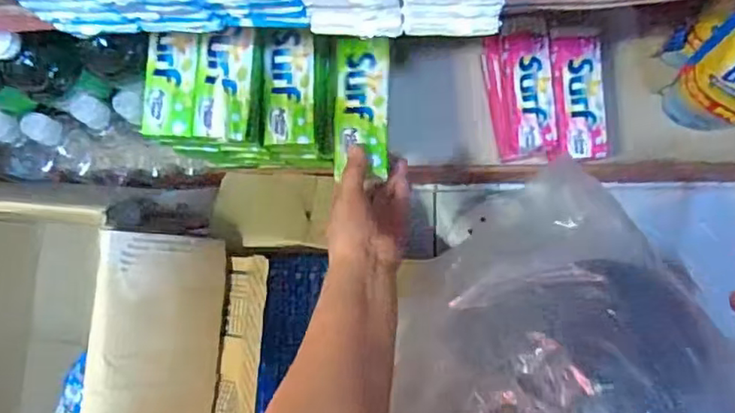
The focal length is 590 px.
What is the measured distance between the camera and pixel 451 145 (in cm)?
73.8

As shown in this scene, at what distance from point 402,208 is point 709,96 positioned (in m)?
0.34

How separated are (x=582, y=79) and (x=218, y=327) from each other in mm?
472

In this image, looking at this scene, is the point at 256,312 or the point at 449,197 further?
the point at 449,197

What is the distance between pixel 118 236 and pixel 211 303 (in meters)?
0.12

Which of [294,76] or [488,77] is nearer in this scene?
[294,76]

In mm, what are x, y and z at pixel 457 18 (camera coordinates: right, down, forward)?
(58, -121, 378)

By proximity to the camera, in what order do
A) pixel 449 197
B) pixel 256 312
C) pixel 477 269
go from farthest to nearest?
pixel 449 197, pixel 477 269, pixel 256 312

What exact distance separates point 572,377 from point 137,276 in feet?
1.32

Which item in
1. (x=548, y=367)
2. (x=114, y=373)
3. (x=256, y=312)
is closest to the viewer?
(x=548, y=367)

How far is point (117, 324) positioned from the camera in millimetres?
544

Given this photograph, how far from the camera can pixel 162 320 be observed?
570mm

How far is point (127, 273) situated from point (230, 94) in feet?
0.63

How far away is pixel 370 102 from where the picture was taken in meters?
0.56

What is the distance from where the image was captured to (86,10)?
39.0 centimetres

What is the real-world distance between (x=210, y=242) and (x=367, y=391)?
0.27 meters

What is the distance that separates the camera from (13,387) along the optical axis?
809mm

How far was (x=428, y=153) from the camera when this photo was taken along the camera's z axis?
2.451ft

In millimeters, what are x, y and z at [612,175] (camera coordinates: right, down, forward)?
(294, -38, 708)

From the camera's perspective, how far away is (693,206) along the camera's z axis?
763 millimetres

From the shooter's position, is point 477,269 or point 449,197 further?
point 449,197

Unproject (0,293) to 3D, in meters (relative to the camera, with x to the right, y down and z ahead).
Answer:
(-0.492, 0.117, 0.789)

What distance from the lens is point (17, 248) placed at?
0.81 metres
